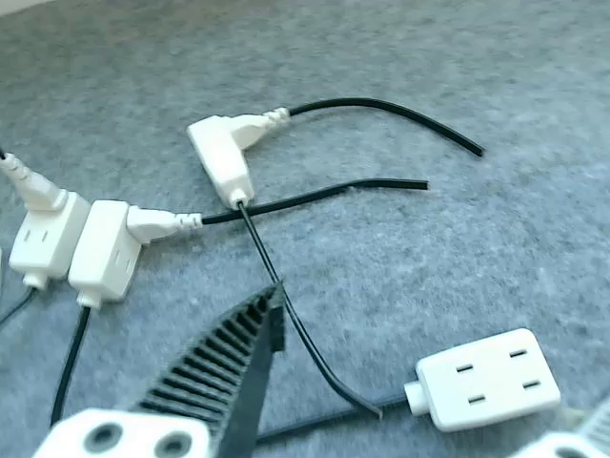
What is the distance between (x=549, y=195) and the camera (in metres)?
0.205

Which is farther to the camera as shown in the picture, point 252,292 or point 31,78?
point 31,78

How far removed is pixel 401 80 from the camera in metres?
0.244

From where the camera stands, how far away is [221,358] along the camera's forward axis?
0.321ft

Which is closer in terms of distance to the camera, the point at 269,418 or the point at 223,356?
the point at 223,356

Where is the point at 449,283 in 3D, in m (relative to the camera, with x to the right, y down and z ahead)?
(0.066, 0.025, 0.198)

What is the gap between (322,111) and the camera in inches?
9.70

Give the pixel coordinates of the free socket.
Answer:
(486, 377)

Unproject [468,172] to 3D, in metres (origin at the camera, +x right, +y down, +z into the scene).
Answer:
(0.082, -0.029, 0.216)

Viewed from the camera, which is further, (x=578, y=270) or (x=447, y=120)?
(x=447, y=120)

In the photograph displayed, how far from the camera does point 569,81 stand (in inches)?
8.83

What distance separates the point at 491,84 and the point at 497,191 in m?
0.064

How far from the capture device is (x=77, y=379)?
215mm

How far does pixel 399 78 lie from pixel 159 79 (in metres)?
0.151

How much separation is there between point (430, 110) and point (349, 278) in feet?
0.337

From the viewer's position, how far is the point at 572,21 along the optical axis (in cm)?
23.7

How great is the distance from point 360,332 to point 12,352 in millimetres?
182

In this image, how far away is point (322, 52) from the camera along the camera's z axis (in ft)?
0.860
